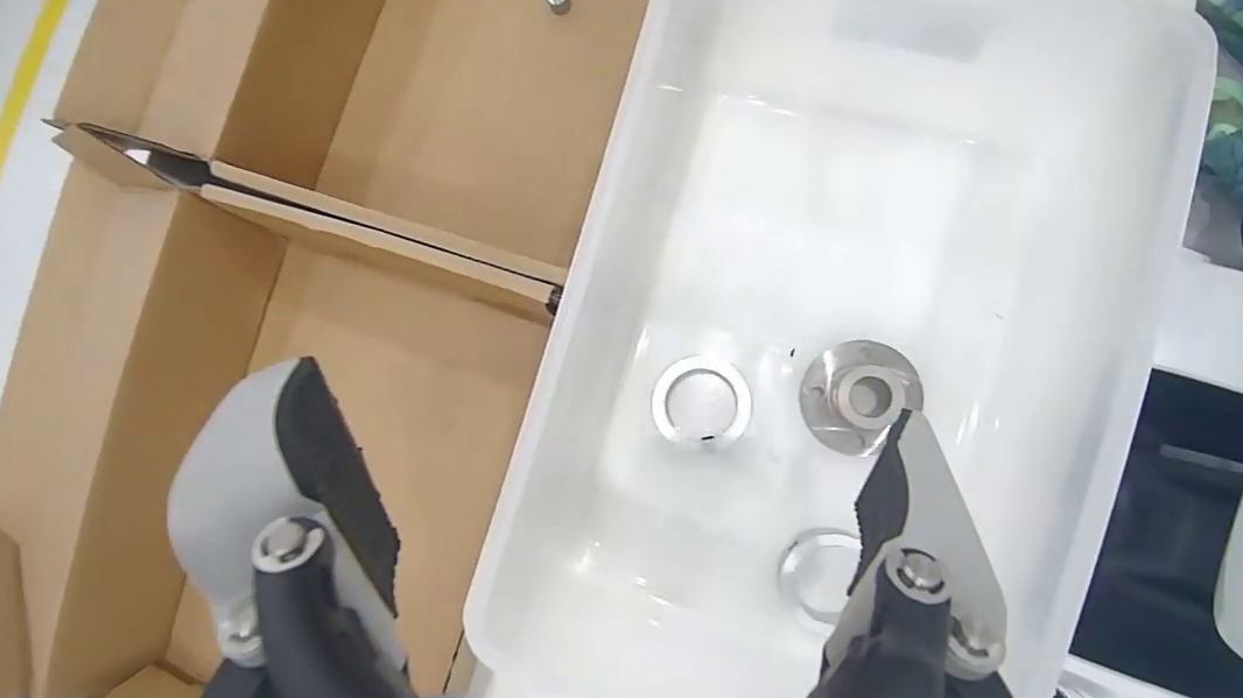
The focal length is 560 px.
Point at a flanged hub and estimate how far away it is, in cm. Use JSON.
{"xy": [856, 396], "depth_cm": 25.9}
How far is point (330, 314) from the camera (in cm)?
33.7
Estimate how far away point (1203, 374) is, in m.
0.512
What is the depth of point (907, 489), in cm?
9.7
